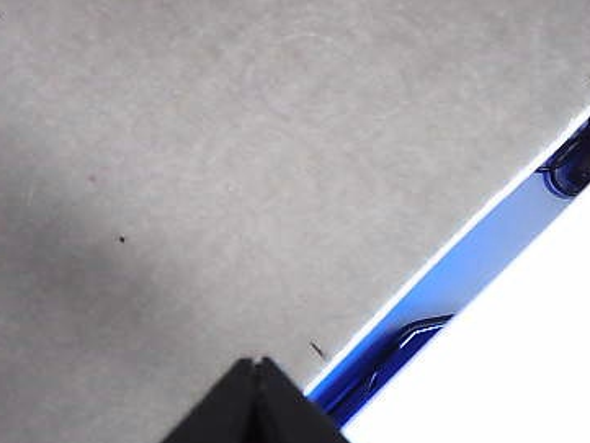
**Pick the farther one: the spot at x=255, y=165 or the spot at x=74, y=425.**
spot at x=255, y=165

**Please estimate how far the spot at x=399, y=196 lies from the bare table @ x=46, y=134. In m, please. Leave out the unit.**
0.182

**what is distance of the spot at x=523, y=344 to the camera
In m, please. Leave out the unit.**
0.361

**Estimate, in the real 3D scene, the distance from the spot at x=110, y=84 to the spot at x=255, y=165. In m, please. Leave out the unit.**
0.088

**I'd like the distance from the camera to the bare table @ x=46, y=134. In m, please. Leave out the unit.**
0.371

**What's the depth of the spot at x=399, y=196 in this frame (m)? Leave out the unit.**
0.381

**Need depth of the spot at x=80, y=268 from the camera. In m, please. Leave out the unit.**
0.350

